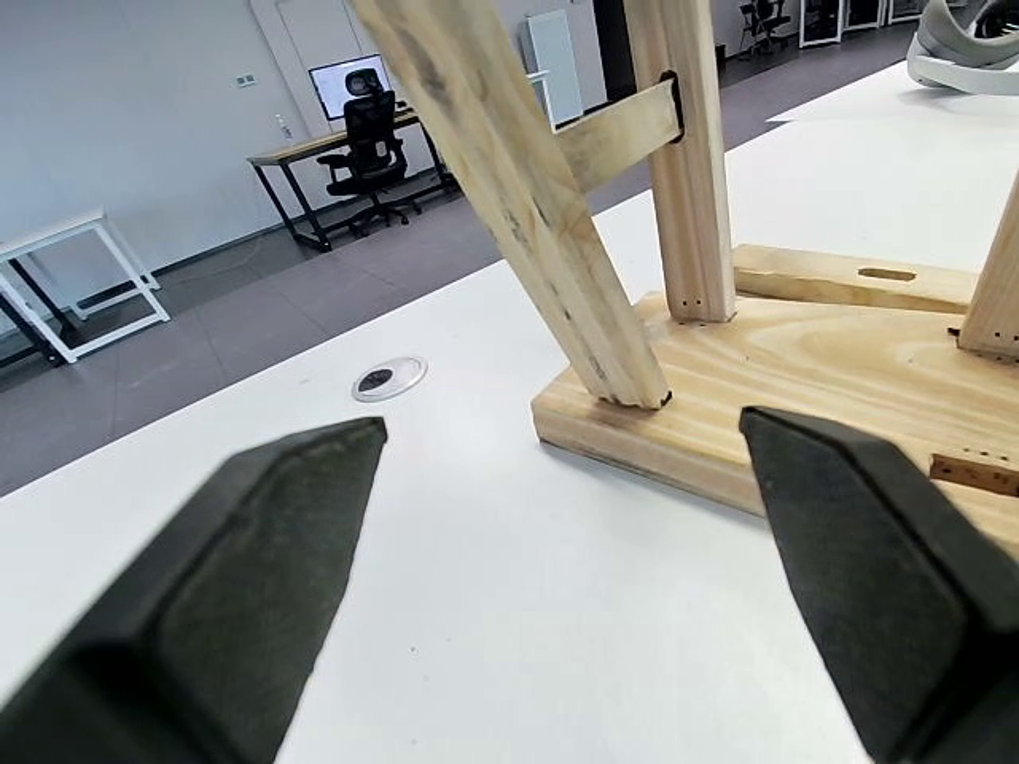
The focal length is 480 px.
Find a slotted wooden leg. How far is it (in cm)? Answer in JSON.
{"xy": [448, 48], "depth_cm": 14.2}
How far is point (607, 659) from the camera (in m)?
0.175
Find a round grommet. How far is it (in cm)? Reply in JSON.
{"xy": [398, 374], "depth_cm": 38.3}
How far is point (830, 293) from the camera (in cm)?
29.6
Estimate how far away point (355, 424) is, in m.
0.086
